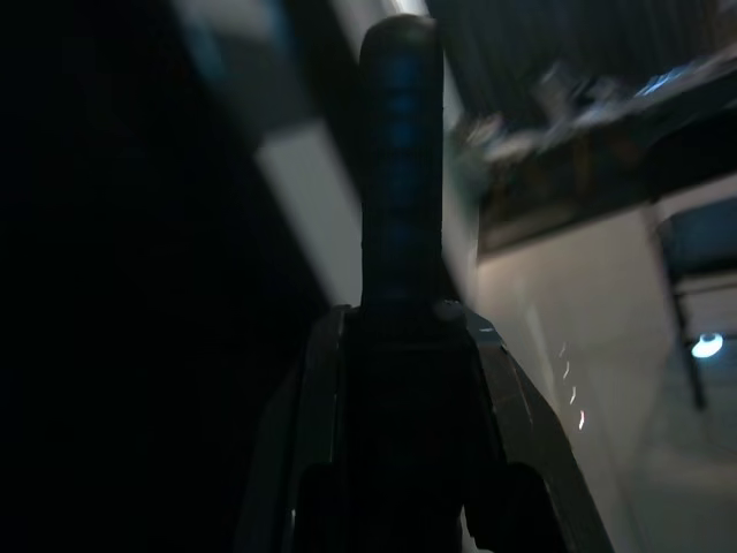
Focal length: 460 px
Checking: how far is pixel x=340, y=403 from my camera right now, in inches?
2.9

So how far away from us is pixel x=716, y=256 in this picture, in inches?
37.7

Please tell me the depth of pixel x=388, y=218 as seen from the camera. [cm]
9.0

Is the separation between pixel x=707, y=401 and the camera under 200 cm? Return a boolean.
True

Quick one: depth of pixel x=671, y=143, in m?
0.884

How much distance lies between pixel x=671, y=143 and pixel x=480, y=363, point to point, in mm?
1023

